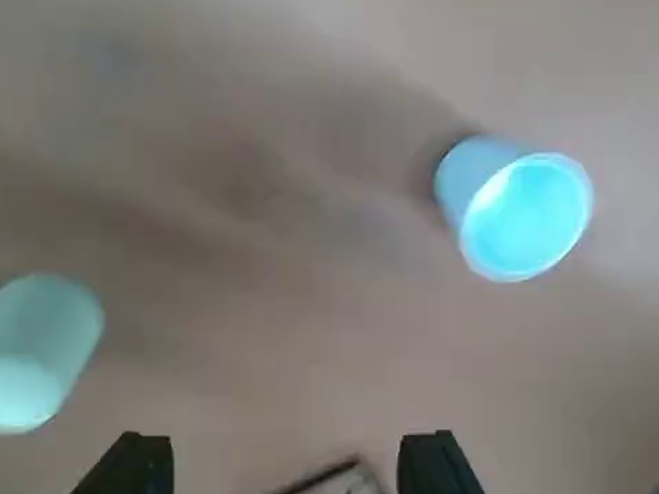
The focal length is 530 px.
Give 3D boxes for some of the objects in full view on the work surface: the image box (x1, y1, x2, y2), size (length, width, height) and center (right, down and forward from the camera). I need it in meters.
light blue cup: [434, 135, 593, 282], [0.076, 0.075, 0.078], [0.110, -0.032, 0.346] m

